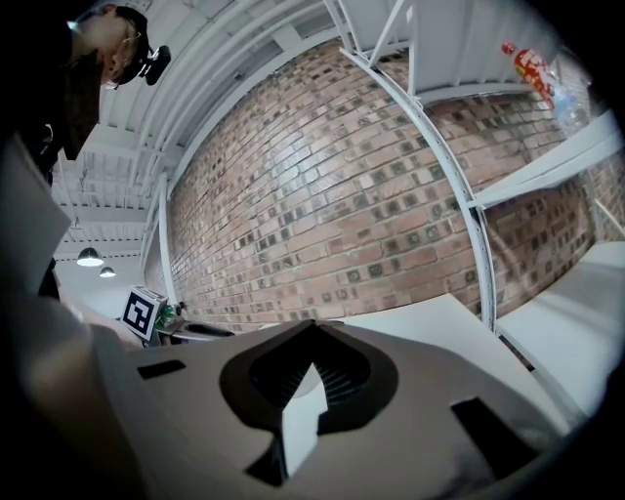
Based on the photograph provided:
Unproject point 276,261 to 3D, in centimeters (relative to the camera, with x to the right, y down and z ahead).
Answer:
(-16.8, 6.4, 66.3)

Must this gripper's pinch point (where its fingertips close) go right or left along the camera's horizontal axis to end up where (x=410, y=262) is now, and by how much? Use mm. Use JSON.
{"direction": "right", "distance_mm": 326}

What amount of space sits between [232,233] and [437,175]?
3.275 feet

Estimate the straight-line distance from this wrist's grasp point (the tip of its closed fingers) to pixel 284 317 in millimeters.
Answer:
637

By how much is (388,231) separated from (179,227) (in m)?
1.91

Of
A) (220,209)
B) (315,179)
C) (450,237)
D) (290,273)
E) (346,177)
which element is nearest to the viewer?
(450,237)

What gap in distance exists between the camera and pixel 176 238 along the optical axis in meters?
1.33

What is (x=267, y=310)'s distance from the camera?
70.8cm

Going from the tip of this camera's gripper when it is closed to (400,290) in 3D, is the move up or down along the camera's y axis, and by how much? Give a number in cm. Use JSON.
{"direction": "down", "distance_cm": 9.4}

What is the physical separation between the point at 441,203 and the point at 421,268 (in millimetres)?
223

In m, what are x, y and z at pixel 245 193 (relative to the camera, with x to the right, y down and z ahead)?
(-0.376, -0.296, 0.749)

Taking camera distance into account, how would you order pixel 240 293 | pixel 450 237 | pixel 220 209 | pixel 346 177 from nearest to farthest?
pixel 450 237 → pixel 346 177 → pixel 240 293 → pixel 220 209

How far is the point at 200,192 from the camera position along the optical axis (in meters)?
1.01

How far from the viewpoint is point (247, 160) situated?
74.3cm

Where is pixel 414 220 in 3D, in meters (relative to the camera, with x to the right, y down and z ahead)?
(0.329, -0.088, 0.423)

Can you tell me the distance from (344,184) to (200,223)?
1.13 metres

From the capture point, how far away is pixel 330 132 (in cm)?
52.8

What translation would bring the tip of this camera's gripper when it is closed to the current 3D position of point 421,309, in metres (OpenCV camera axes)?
(0.339, 0.138, 0.270)

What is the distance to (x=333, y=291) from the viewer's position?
552 millimetres

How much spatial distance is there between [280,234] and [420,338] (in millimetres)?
611

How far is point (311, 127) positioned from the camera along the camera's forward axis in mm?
564

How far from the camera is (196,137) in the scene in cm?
108.6

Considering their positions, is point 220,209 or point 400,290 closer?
point 400,290

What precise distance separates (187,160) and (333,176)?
1744 mm

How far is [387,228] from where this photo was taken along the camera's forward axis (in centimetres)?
46.2

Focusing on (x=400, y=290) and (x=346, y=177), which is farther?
(x=346, y=177)

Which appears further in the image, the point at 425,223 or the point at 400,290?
the point at 400,290
